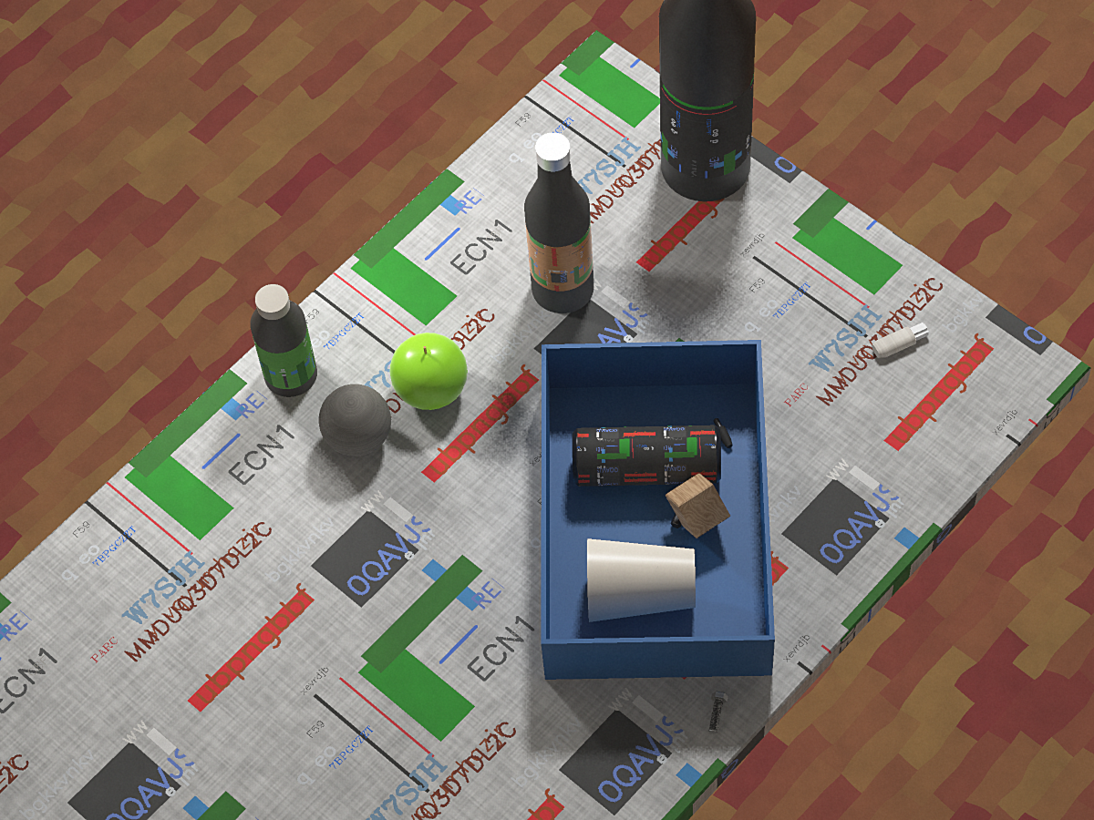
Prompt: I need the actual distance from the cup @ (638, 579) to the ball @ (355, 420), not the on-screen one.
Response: The vector from the cup @ (638, 579) to the ball @ (355, 420) has a length of 31cm.

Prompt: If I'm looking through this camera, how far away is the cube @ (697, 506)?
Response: The depth of the cube @ (697, 506) is 236cm.

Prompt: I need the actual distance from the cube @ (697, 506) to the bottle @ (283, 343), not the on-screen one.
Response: The vector from the cube @ (697, 506) to the bottle @ (283, 343) has a length of 41cm.

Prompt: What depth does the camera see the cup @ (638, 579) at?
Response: The range from the camera to the cup @ (638, 579) is 231cm.

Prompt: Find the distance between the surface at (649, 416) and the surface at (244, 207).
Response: Straight-line distance, the surface at (649, 416) to the surface at (244, 207): 141cm.

